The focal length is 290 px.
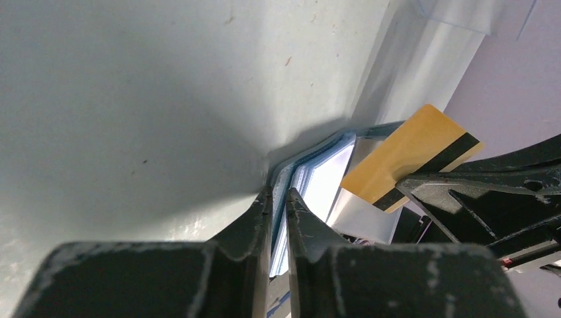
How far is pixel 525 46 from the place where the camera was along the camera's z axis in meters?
0.513

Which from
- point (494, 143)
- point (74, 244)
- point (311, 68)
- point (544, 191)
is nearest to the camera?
point (74, 244)

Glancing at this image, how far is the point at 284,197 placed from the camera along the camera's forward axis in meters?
0.160

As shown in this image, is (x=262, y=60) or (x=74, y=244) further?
(x=262, y=60)

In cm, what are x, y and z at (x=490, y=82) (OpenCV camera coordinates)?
(41.1, -15.2, 55.7)

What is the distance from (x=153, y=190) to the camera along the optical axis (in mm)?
94

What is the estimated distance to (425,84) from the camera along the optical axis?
0.333 metres

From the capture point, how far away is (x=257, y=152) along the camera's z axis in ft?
0.428

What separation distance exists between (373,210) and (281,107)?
147 millimetres

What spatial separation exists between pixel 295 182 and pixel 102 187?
0.317ft

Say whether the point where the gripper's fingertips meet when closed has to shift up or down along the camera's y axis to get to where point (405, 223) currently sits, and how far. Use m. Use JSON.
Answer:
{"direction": "down", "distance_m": 0.073}

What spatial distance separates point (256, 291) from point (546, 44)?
680 mm

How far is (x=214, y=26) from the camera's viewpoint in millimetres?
82

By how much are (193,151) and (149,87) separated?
0.029m

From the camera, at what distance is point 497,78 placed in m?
0.549

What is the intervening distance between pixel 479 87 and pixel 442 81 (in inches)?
9.23

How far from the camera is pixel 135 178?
0.086 metres

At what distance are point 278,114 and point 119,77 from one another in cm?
7.1

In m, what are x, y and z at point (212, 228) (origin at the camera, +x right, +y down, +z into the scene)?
(-0.033, 0.032, 0.132)

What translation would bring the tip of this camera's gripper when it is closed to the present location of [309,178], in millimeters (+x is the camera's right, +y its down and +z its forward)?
(17, -8, 12)

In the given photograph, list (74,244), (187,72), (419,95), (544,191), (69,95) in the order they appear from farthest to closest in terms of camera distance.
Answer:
(419,95) > (544,191) > (187,72) > (69,95) > (74,244)

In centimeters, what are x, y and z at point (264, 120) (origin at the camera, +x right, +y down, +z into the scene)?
(-0.8, -1.7, 12.4)

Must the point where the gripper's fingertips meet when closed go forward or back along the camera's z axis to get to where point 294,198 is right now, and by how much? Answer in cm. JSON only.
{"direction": "back", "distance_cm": 2.4}

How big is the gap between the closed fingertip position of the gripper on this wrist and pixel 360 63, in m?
0.093

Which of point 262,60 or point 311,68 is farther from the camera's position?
point 311,68

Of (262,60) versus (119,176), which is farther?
(262,60)

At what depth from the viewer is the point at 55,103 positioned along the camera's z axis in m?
0.061
